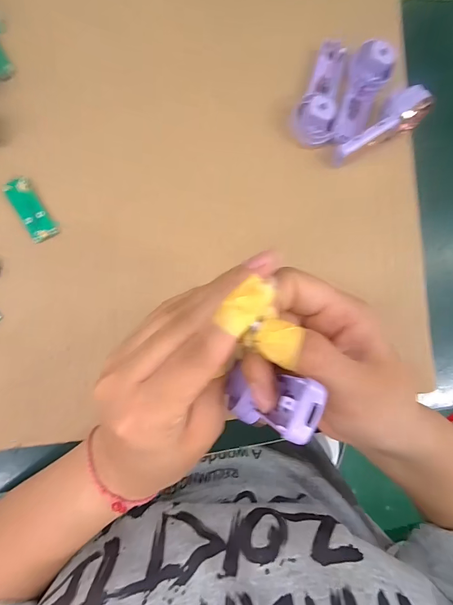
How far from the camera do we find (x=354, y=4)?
303 mm

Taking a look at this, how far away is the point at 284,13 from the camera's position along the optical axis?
309 mm

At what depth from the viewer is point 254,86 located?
29.8 cm

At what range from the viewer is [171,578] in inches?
7.28

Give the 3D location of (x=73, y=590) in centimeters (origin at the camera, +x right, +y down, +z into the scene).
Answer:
(-8.8, 16.6, 18.9)

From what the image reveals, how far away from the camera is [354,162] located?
29.9 centimetres

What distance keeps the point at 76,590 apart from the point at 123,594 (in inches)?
1.18

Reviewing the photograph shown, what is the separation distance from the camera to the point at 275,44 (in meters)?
0.312

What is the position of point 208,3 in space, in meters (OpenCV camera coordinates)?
(-0.016, -0.272, 0.297)

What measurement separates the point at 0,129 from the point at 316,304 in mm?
270

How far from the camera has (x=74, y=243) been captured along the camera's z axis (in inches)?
10.27

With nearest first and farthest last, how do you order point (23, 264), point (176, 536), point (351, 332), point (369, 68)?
point (351, 332)
point (176, 536)
point (23, 264)
point (369, 68)

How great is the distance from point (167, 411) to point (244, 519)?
145mm

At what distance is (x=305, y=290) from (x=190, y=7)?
0.999ft

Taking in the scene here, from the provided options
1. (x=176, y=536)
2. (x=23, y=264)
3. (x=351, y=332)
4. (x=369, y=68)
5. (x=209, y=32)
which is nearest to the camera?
(x=351, y=332)

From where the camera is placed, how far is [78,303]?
26.1cm

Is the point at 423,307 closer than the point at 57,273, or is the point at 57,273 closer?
the point at 57,273

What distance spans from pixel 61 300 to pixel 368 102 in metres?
0.316

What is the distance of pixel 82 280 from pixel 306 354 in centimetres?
20.2

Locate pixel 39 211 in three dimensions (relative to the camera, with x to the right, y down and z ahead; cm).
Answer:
(-14.3, -7.0, 25.3)

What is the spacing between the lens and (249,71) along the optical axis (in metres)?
0.300
